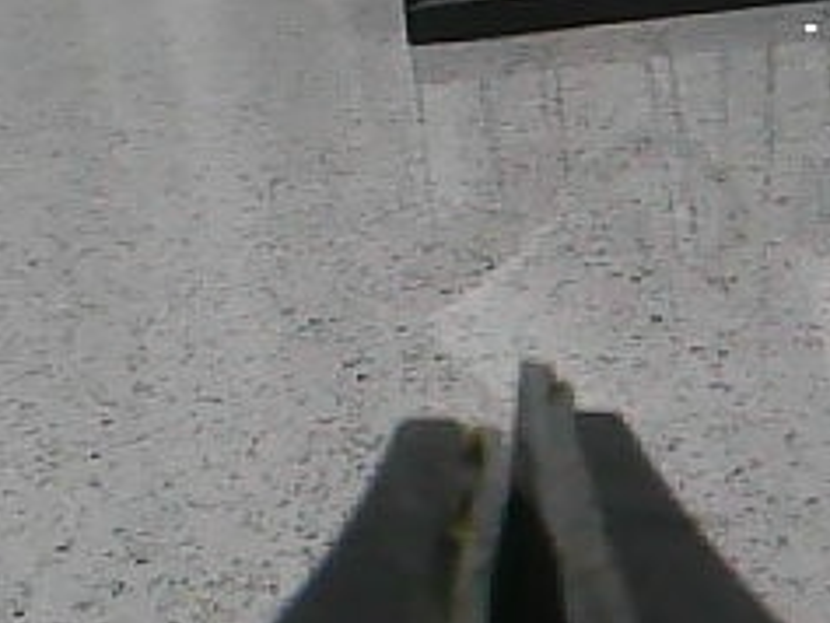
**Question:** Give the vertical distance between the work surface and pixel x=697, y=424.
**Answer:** Around 0 mm

